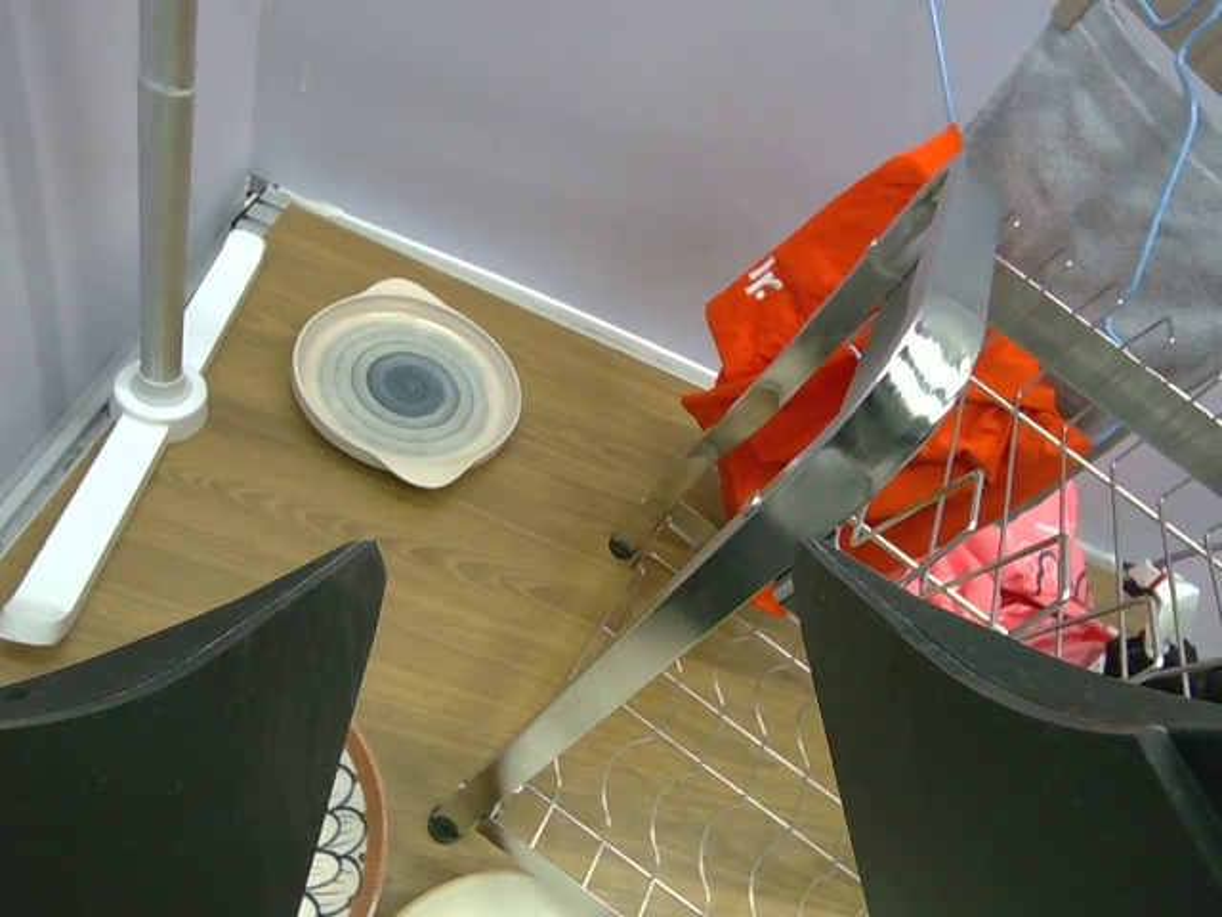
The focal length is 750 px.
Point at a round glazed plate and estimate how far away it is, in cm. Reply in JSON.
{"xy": [401, 381], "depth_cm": 62.6}
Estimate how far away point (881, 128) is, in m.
0.630
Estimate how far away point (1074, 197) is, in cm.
44.0
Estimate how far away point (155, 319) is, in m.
0.451
